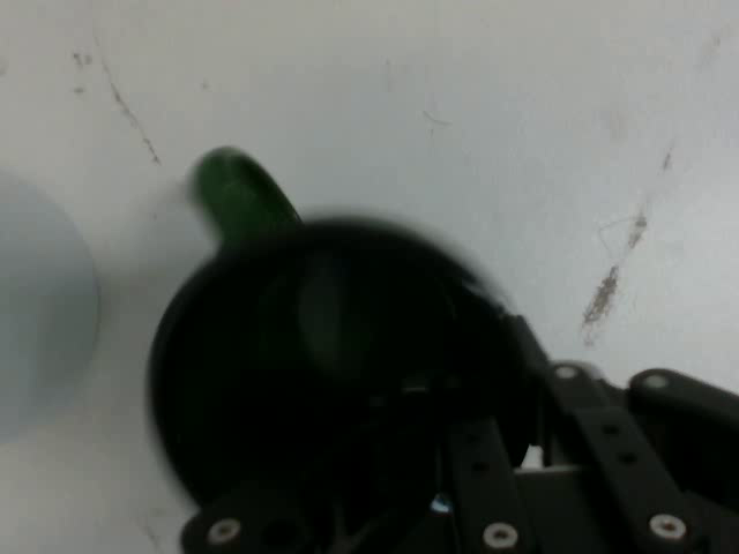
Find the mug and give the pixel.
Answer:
(335,371)

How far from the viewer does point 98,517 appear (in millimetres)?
244

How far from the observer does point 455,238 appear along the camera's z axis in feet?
0.784

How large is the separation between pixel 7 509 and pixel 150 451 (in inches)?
2.14

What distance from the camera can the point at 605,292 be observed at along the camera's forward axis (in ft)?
0.776

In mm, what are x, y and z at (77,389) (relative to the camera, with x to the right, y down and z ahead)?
(-101, 39, 244)

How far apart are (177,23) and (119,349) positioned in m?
0.114

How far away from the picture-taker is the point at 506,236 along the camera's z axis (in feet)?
0.780

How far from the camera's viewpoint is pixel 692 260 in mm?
235

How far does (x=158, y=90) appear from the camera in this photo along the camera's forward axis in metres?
0.242

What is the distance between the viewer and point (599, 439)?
0.116 m

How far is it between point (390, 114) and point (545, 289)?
8.0 cm

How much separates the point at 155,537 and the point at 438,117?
174mm

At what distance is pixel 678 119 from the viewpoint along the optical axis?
235 mm

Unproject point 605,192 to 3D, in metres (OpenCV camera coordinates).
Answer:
(0.079, -0.028, 0.236)
